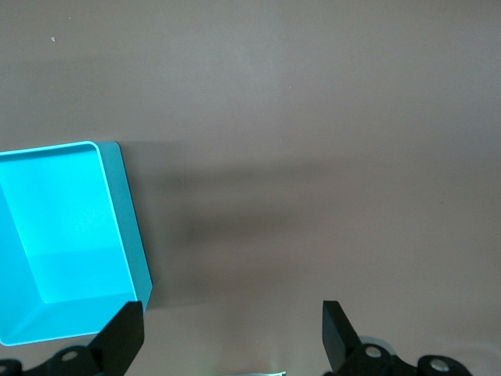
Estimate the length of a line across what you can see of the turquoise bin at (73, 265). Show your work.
Actual size ≈ 33.5 cm
Opposite edges: (53, 146), (78, 334)
Size in the image = √((78 - 53)² + (334 - 146)²) = 190 px
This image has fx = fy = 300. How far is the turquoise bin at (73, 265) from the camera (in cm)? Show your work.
Distance from the camera = focal length × actual size / size in the image = 300 × 33.5 / 190 = 52.9 cm
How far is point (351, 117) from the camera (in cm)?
53.8
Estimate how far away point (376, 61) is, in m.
0.515
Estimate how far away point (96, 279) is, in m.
0.597
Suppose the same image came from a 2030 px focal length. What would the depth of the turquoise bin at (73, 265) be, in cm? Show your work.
Distance from the camera = focal length × actual size / size in the image = 2030 × 33.5 / 190 = 357.9 cm
